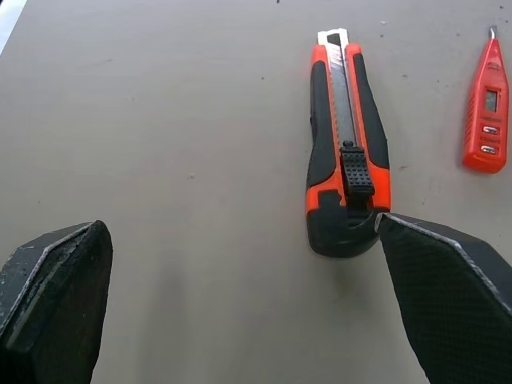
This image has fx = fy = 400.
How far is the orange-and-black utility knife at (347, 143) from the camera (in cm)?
17.0
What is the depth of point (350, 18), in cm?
23.6
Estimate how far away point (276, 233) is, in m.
0.168
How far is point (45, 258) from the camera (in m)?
0.070
